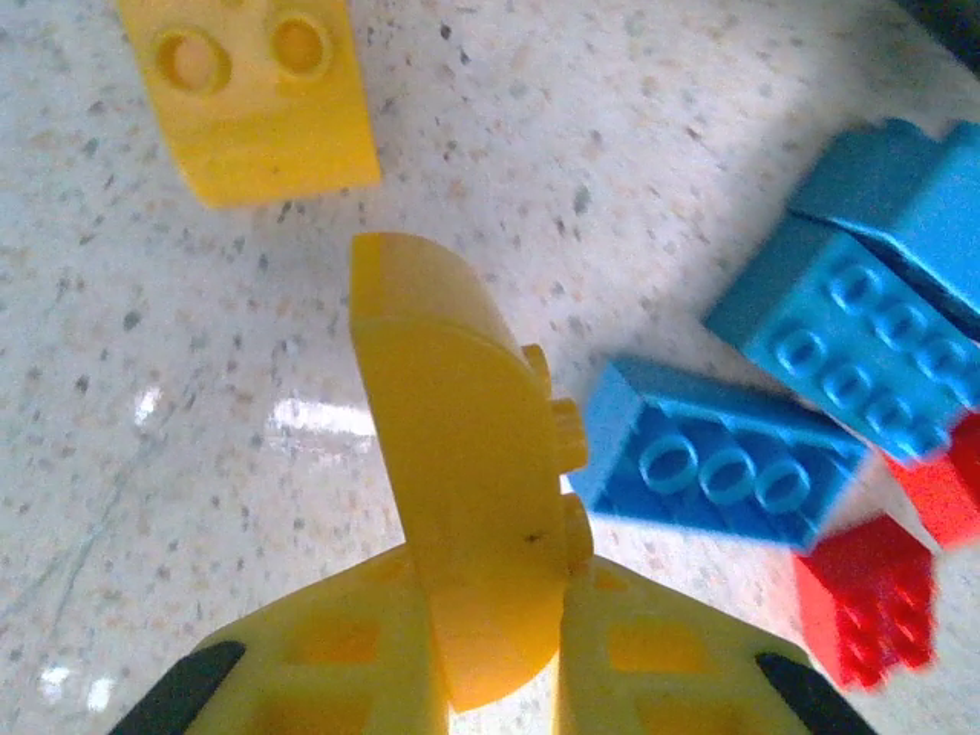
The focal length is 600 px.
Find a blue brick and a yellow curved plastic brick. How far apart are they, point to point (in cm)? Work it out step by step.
Blue brick: pixel (689, 450), depth ≈ 13.0 cm
Yellow curved plastic brick: pixel (253, 80), depth ≈ 8.9 cm
Gap across the image ≈ 10.1 cm
Depth gap = 13.0 − 8.9 = 4.1 cm
Straight-line distance = √(gap across the image² + depth gap²) = √(10.1² + 4.1²) = 10.9 cm
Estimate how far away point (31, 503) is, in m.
0.133
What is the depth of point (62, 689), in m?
0.158
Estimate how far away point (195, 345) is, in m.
0.124
